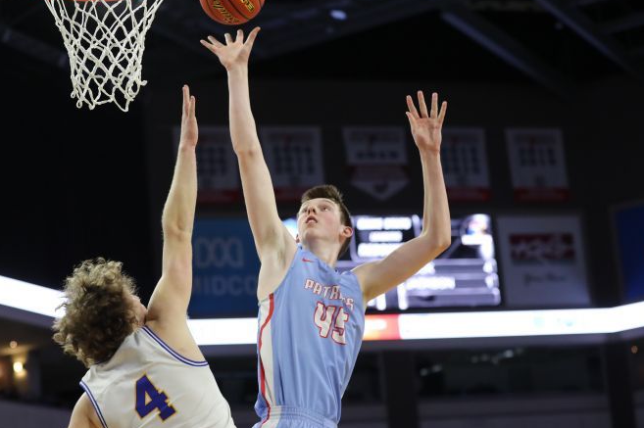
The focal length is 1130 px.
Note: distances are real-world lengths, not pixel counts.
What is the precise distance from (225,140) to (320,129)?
228 centimetres

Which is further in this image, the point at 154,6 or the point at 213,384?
the point at 154,6

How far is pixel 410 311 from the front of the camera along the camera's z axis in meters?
24.7

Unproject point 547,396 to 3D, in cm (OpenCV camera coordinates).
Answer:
(511, 413, 2568)

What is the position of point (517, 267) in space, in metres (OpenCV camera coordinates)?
(4.38, 1.21, 25.46)

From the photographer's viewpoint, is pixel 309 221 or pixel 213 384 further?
pixel 309 221

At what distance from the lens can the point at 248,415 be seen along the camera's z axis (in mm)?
24013

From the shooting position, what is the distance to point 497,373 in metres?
25.9

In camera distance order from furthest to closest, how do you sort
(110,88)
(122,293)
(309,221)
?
1. (110,88)
2. (309,221)
3. (122,293)

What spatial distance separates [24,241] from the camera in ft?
68.3

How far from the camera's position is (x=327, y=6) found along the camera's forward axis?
22.8 m

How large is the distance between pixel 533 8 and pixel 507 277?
6.18 metres

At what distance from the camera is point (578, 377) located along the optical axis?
26230 mm

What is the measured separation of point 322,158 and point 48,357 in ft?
24.8

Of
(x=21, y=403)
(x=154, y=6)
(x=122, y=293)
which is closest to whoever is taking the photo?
(x=122, y=293)

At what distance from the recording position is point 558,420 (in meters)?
25.5

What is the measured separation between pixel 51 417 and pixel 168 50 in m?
8.00

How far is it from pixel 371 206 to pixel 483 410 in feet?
17.2

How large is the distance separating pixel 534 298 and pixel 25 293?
11.2m

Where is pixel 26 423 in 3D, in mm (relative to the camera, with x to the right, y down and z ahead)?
(-5716, 4063, 21760)

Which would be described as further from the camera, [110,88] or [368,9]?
[368,9]

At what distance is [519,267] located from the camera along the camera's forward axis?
83.6 feet

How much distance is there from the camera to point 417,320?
81.1 ft
